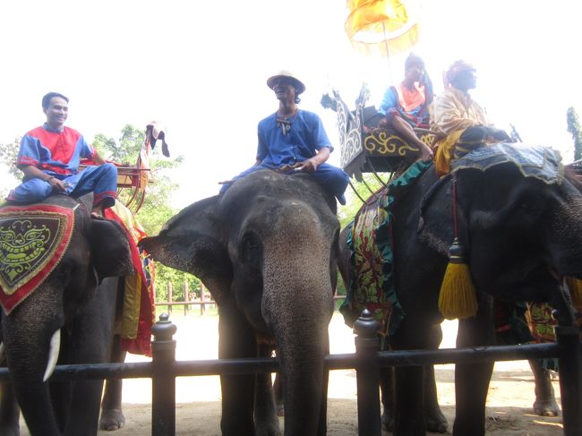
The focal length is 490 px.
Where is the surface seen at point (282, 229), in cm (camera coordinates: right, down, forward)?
(-4, 6, 252)

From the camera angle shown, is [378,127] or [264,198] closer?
[264,198]

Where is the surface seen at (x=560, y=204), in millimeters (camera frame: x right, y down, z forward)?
(1255, -62, 2299)

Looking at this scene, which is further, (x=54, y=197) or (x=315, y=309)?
(x=54, y=197)

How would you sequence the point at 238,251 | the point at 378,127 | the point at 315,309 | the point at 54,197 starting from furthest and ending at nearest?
the point at 378,127 → the point at 54,197 → the point at 238,251 → the point at 315,309

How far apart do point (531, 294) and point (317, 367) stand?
1156 mm

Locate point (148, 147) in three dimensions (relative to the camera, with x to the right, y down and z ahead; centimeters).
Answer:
(-186, -92, 644)

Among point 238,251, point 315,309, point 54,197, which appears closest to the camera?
point 315,309

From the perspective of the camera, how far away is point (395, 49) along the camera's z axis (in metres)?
5.28

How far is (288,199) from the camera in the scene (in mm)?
2727

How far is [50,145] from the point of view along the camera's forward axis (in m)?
3.76

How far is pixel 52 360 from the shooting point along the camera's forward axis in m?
2.62

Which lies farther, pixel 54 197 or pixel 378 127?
pixel 378 127

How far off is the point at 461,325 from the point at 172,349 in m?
1.78

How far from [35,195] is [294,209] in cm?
187

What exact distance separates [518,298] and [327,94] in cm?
297

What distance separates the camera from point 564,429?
2.63m

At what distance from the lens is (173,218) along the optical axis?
319 cm

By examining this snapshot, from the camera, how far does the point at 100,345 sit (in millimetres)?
3311

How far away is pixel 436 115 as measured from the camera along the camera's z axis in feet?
10.7

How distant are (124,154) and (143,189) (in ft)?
92.3

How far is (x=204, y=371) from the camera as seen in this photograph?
7.76ft

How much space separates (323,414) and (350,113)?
2703 mm
